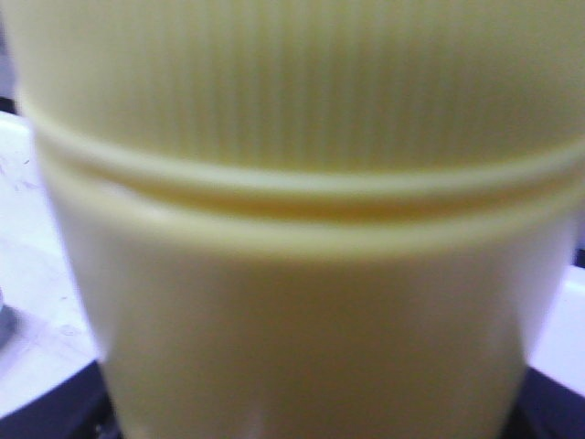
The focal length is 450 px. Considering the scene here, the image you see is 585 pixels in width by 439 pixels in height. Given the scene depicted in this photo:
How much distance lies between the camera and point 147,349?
0.057 metres

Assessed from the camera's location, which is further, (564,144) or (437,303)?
(564,144)

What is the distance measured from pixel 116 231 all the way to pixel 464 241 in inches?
2.43

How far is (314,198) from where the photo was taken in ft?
0.265

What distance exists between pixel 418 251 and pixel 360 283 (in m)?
0.014

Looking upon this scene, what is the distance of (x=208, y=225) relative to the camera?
0.075 metres

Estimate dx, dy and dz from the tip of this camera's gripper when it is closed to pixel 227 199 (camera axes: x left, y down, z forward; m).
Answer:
(0.015, -0.034, -0.034)

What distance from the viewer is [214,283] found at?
6.1cm

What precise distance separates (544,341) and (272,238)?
0.218m

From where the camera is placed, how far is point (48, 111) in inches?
3.90

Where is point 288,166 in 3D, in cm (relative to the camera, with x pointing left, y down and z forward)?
(0.0, -0.8, 8.2)

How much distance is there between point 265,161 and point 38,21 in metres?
0.051

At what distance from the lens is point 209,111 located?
83 millimetres

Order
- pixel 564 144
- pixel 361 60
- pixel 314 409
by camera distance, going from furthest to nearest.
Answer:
pixel 564 144 > pixel 361 60 > pixel 314 409

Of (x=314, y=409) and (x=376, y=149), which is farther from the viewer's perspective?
(x=376, y=149)

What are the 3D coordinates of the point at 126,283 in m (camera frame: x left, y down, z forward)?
(0.024, 0.011, 0.067)

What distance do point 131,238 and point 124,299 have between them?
0.013m

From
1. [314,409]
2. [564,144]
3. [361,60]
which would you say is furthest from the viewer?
[564,144]

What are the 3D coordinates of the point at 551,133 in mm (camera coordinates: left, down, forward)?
(-55, -16, 96)

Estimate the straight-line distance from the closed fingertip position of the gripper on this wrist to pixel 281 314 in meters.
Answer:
0.064

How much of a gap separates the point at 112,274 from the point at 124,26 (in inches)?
1.71

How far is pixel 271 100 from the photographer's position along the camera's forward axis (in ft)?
0.258

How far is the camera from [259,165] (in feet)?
0.274

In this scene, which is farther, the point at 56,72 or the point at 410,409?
the point at 56,72

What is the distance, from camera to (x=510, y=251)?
88 mm

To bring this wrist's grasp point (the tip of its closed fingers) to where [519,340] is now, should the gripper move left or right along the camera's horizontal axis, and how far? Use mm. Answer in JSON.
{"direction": "right", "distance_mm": 34}
